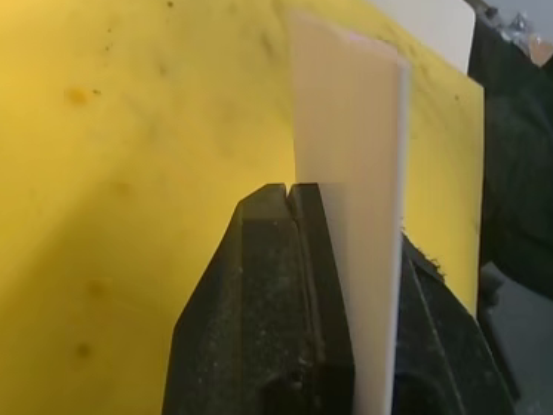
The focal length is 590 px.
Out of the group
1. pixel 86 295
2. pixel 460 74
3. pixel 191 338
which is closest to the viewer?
pixel 191 338

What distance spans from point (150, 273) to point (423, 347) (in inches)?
3.62

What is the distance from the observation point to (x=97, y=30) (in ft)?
0.603

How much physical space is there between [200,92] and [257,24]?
0.213 feet

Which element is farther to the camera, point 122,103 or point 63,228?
point 122,103

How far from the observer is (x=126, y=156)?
0.161m

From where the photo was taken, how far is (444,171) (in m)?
0.264

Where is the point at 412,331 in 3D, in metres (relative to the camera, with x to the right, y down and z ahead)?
(0.015, 0.013, 0.065)

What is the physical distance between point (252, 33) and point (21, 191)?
133mm

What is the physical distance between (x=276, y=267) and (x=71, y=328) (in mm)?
70

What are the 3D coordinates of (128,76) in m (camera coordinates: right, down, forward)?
(-0.047, -0.041, 0.180)

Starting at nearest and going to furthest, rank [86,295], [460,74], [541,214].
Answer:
1. [86,295]
2. [460,74]
3. [541,214]

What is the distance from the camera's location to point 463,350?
0.212 ft

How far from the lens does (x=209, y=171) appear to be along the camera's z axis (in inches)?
6.96

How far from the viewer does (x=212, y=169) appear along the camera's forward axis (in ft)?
0.585

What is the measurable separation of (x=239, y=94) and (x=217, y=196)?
52 mm

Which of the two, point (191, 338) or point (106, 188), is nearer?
point (191, 338)

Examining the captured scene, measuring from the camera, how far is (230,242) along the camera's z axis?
0.077 meters

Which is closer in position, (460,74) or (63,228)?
(63,228)

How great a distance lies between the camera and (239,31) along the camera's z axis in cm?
23.3

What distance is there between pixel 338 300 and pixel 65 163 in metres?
0.103

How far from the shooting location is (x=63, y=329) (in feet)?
0.398

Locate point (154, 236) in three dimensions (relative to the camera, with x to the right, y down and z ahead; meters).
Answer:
(-0.031, 0.007, 0.151)
